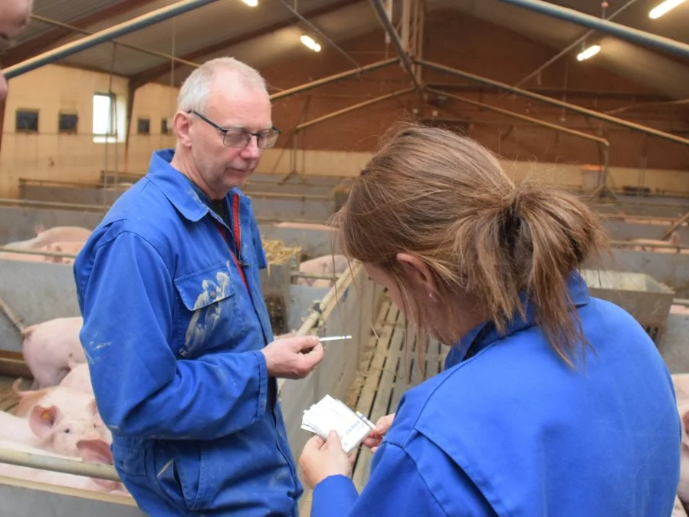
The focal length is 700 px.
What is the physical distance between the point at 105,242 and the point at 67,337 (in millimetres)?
2907

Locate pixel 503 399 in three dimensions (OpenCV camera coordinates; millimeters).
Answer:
(185, 163, 821)

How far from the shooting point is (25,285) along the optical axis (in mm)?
4450

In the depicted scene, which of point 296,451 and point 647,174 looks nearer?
point 296,451

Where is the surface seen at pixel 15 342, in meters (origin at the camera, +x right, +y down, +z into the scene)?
(-2.18, 0.56, 4.54)

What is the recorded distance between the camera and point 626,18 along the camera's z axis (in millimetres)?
9333

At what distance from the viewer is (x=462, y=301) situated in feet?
3.19

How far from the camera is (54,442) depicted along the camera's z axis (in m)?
2.94

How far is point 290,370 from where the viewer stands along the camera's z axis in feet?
5.12

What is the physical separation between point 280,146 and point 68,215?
34.9 feet

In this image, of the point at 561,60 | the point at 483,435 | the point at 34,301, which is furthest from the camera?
the point at 561,60

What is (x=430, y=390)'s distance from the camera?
33.4 inches

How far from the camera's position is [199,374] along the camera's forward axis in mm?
1424

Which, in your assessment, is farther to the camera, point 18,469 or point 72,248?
point 72,248

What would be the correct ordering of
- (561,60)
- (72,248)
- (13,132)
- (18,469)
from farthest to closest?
(561,60) > (13,132) > (72,248) > (18,469)

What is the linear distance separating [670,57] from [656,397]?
12.9 m

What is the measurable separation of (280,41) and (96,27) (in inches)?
252

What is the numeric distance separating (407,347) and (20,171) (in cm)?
951

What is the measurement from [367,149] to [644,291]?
1349 cm

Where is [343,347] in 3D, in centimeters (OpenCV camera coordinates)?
(-1, 47, 373)

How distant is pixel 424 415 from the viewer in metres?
0.82

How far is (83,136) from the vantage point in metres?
11.3

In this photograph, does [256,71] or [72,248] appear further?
[72,248]
